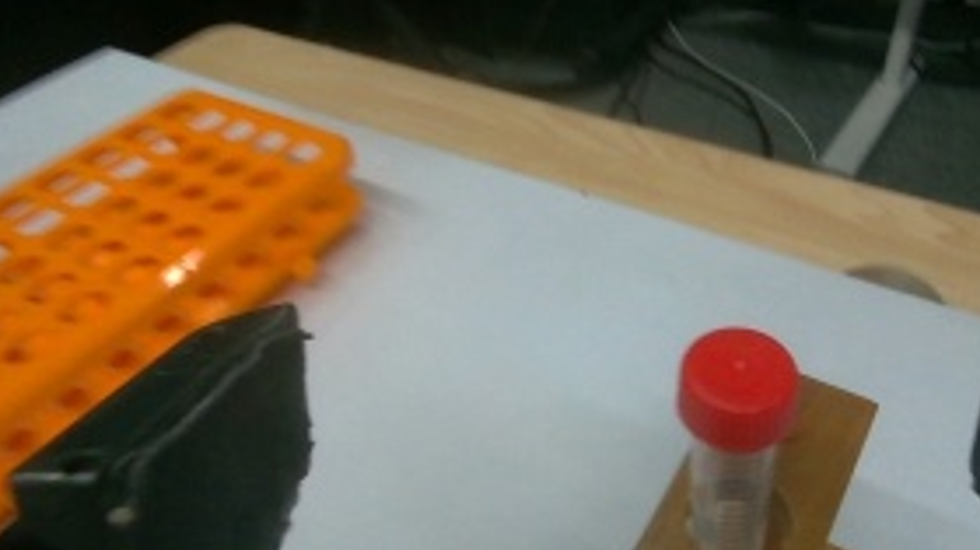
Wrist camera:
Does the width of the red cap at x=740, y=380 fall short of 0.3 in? No.
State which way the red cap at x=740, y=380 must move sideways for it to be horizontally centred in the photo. Left.
